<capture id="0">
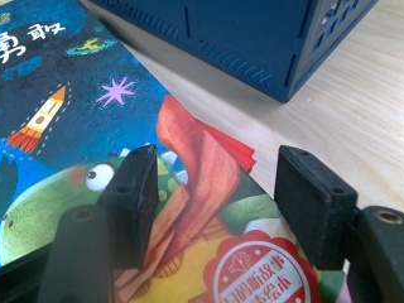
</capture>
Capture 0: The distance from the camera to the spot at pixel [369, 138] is 172 mm.
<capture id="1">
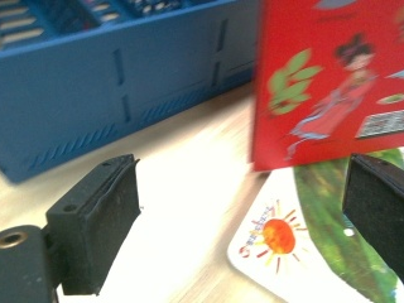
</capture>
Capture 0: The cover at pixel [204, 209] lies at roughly 91 mm from the camera.
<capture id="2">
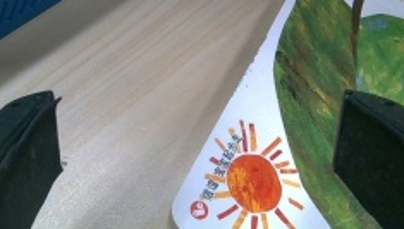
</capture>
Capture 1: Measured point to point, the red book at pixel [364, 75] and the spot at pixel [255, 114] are 67 mm apart.
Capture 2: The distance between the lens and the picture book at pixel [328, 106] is 179 mm.
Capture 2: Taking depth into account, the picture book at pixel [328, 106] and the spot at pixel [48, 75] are 130 mm apart.
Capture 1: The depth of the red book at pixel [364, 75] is 155 mm.
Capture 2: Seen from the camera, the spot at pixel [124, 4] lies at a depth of 196 mm.
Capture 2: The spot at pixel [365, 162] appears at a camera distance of 92 mm.
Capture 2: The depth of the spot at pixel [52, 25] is 179 mm.
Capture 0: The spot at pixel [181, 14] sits 192 mm from the camera.
